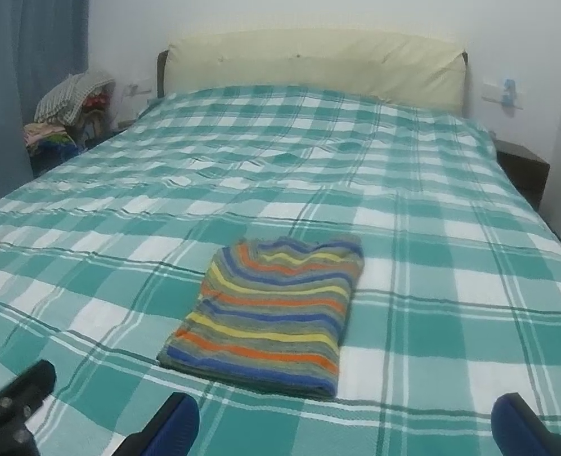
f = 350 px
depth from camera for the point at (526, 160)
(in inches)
53.4 inches

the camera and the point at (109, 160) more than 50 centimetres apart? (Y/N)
Y

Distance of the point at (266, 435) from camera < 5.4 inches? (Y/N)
N

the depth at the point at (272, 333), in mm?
367 millimetres

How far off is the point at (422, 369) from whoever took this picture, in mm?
306 millimetres

